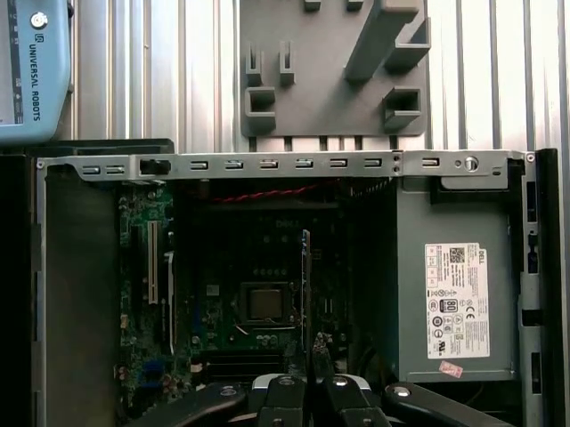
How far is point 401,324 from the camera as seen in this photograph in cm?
23.7

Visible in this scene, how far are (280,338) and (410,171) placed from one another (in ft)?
0.770

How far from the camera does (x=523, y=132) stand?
396mm

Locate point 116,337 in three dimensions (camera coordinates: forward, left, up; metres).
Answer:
(0.367, 0.176, -0.125)

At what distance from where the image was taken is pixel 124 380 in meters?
0.368

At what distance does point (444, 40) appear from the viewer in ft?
1.308

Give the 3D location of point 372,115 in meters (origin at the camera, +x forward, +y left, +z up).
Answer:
(0.392, -0.099, 0.115)

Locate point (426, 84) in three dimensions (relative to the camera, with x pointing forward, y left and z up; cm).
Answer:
(39.6, -16.1, 15.1)

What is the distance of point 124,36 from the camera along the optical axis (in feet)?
1.298

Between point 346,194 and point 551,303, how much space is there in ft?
0.638

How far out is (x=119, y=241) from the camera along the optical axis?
38.1cm

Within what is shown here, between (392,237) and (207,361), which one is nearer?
(392,237)

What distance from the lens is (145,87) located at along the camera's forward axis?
0.394 meters

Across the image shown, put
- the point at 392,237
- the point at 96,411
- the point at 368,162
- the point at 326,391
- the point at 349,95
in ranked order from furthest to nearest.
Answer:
the point at 349,95
the point at 96,411
the point at 392,237
the point at 368,162
the point at 326,391

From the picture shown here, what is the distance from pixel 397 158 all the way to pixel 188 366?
299 mm

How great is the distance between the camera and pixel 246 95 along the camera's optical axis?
353 mm

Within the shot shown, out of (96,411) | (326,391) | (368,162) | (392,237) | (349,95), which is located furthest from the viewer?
(349,95)

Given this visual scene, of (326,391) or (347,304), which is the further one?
(347,304)

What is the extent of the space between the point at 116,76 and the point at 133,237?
0.608 feet

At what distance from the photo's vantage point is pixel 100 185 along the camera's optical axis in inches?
13.69

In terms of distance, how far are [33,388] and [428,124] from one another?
0.425m

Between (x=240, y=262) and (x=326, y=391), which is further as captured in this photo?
(x=240, y=262)

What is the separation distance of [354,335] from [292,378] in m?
0.287
